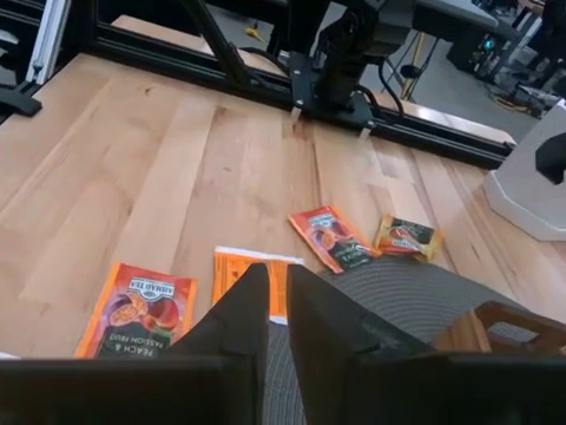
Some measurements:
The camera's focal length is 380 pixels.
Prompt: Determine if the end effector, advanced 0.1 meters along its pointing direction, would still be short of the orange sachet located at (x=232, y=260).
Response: Yes.

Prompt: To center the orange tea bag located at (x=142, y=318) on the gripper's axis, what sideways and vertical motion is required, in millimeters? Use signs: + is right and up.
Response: -80, -100

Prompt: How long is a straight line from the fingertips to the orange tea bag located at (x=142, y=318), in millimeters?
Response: 177

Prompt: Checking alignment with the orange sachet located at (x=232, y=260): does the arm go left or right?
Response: left

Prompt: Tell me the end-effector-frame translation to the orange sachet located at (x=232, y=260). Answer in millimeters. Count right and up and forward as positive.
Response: -21, -90, 186

